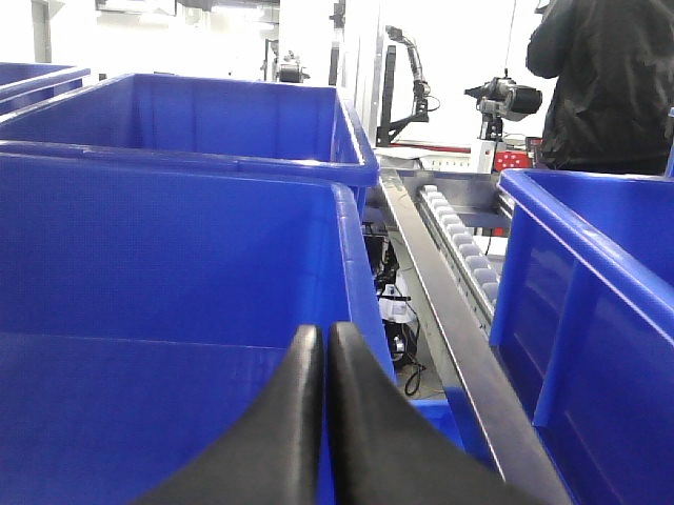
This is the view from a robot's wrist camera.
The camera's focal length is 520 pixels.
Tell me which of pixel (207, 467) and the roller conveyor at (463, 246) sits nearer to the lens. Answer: pixel (207, 467)
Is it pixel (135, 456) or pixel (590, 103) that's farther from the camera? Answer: pixel (590, 103)
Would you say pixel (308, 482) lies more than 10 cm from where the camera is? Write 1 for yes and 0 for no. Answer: 0
